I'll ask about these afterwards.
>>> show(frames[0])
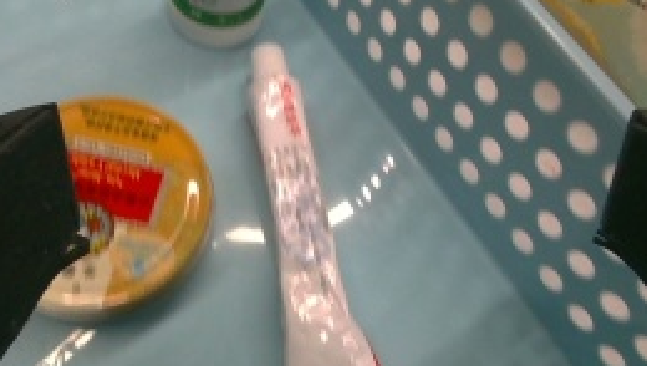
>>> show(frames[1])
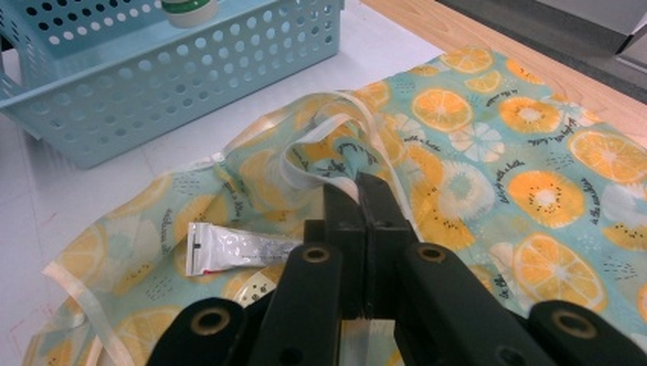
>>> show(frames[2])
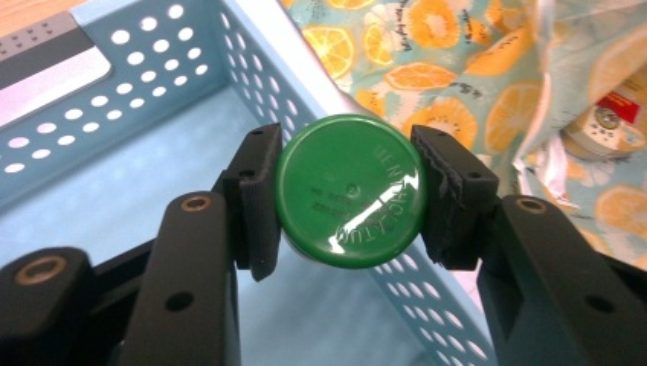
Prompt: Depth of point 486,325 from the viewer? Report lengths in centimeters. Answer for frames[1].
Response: 5.2 cm

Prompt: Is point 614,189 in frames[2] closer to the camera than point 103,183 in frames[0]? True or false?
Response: false

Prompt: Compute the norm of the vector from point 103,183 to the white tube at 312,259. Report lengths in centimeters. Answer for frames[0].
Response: 7.0 cm

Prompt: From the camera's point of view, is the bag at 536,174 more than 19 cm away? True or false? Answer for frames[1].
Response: true

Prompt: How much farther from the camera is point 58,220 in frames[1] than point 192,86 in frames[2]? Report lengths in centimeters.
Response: 3.6 cm

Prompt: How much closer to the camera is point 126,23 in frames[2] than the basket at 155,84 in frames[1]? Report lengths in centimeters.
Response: 9.6 cm

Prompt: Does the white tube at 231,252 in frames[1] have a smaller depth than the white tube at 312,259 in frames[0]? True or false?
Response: false

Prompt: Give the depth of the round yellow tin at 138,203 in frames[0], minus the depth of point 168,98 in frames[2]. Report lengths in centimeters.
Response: -4.8 cm

